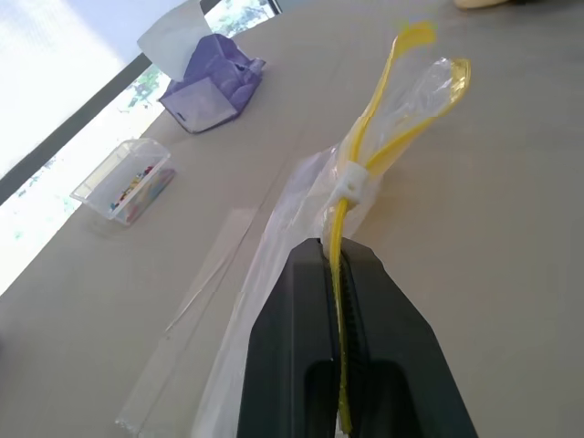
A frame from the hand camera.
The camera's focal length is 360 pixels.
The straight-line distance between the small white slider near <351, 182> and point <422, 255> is 4 inches.
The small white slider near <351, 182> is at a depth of 4 inches.
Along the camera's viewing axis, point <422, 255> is 7 inches out.
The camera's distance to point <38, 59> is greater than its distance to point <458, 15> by 13 inches.
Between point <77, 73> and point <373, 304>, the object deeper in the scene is point <77, 73>.
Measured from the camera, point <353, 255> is 3 inches away.
